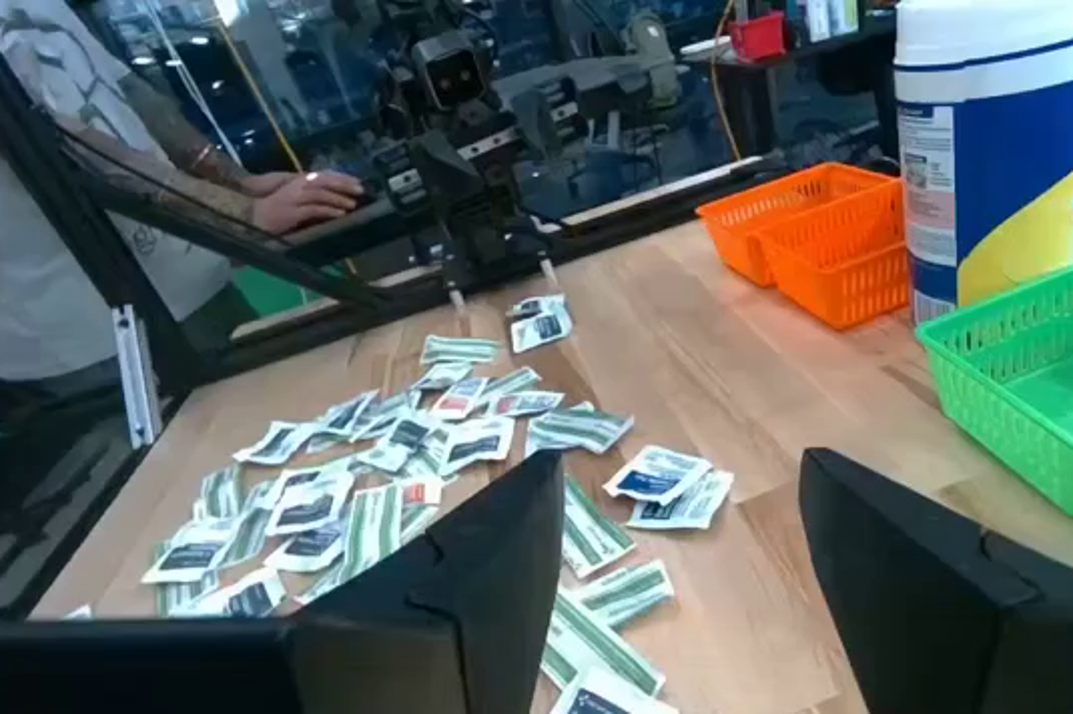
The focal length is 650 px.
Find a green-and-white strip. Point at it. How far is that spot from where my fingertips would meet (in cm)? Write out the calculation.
Where the fingertips would meet: at (691, 471), depth ≈ 10.9 cm
Green-and-white strip: at (632, 588), depth ≈ 32.5 cm
Ahead = object depth - fingertip depth = 32.5 - 10.9 = 21.6 cm
Right of the fingertips ≈ -0.8 cm
Down from the fingertips ≈ 9.6 cm
Total distance = sqrt(ahead^2 + right^2 + down^2) = sqrt(21.6^2 + (-0.8)^2 + 9.6^2) = 23.7 cm
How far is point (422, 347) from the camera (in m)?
0.650
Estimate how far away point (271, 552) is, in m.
0.420
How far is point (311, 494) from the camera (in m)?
0.462
